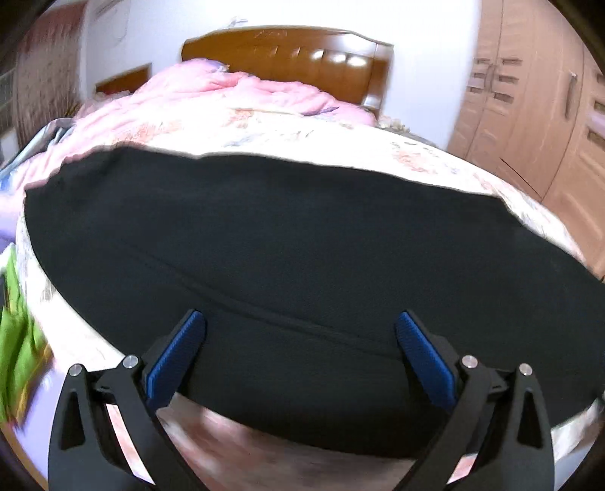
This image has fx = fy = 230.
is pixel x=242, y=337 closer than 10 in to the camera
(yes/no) yes
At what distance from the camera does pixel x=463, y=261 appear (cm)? around 14.9 cm
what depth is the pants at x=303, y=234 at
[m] around 0.152 m
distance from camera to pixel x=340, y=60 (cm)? around 119.4 cm
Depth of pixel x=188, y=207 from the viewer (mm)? around 160 mm
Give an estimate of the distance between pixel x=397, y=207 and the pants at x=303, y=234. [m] around 0.085 m
